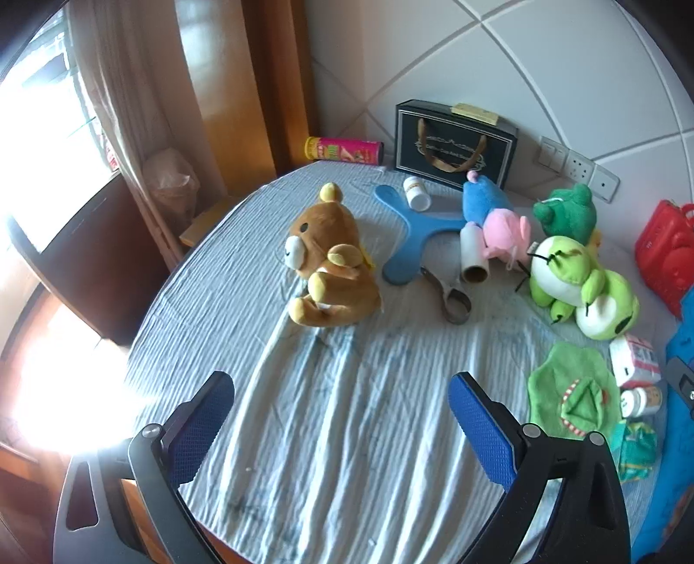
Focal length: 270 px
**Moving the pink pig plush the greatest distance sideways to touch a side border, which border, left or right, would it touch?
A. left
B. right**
A

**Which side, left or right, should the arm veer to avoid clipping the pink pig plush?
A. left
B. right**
A

